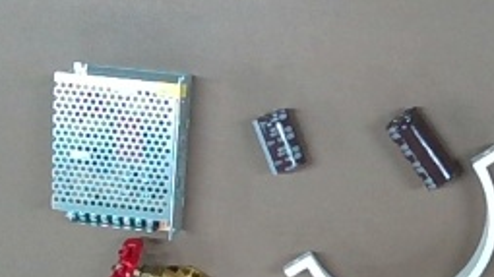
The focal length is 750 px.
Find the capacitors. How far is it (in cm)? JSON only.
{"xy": [279, 138], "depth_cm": 58.6}
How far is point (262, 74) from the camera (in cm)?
60.1
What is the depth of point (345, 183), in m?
0.613
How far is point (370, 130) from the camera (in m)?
0.604
